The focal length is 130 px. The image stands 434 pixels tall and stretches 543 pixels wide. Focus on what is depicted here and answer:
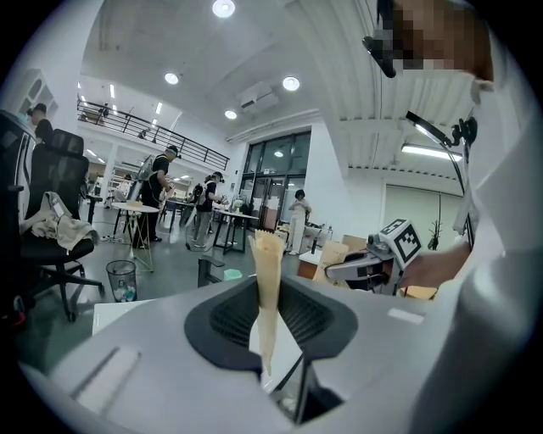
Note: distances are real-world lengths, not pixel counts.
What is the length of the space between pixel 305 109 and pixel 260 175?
333.7cm

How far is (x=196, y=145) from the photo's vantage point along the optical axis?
5.255 m

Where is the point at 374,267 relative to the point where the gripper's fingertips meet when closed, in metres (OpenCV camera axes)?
(0.184, 0.042, 0.073)

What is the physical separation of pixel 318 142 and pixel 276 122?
7.254 feet

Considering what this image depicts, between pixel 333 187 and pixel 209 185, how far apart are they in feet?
10.883

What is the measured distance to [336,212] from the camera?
343.1 cm

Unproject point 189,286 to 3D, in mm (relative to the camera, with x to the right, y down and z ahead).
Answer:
(-786, 716, 1069)

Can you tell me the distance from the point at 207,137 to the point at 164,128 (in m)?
2.163

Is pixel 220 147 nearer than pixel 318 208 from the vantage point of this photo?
No

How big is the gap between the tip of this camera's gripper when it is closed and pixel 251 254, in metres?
2.551

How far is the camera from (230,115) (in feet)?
15.138

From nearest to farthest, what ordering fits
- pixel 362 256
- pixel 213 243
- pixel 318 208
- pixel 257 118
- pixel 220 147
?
pixel 362 256
pixel 213 243
pixel 318 208
pixel 257 118
pixel 220 147

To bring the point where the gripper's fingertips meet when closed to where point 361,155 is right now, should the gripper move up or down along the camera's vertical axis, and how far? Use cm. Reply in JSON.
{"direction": "up", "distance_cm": 146.5}

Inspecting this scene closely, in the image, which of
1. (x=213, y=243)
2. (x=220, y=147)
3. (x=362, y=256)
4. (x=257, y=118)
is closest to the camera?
(x=362, y=256)

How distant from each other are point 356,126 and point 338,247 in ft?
7.964

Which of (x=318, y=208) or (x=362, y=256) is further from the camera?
(x=318, y=208)

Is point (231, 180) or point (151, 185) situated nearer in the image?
point (151, 185)

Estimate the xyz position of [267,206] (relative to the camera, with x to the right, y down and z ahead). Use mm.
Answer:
(-24, -355, 5311)

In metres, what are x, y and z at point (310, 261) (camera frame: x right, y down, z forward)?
(0.427, 0.477, 1.229)

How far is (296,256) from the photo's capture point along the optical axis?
293.6cm

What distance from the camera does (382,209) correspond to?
272.8 cm

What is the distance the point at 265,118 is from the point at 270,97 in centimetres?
121.5

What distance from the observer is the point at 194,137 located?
5162 mm

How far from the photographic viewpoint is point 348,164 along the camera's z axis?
2.978 meters

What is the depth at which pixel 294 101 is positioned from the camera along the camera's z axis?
398.2 centimetres

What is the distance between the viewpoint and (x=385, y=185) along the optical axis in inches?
107.16

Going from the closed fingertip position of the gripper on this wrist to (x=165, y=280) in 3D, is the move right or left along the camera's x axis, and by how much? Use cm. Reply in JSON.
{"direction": "left", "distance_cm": 103.5}
